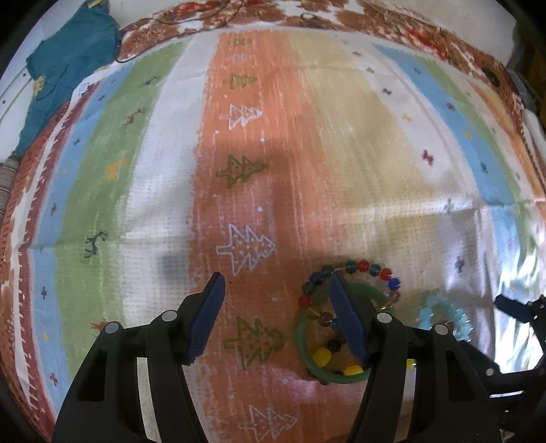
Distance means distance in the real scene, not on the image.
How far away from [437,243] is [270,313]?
0.499 feet

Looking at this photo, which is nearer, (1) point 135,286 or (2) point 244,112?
(1) point 135,286

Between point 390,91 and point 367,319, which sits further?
point 390,91

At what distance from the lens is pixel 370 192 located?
15.9 centimetres

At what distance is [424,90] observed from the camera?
22.6cm

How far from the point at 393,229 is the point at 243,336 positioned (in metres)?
0.139

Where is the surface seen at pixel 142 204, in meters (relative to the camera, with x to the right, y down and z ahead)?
(-0.115, -0.018, 0.153)

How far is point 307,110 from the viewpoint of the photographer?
0.627 ft

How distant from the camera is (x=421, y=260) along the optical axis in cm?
14.1

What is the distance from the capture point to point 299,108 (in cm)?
19.2

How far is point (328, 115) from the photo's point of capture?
0.189 meters

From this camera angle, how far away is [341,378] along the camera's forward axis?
10.6 centimetres

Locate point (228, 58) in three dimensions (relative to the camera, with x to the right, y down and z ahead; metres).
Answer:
(-0.070, -0.244, 0.229)

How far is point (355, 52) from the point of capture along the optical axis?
25.1 cm

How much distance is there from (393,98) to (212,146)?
9.17 inches

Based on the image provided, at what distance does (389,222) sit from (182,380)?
16.7 centimetres
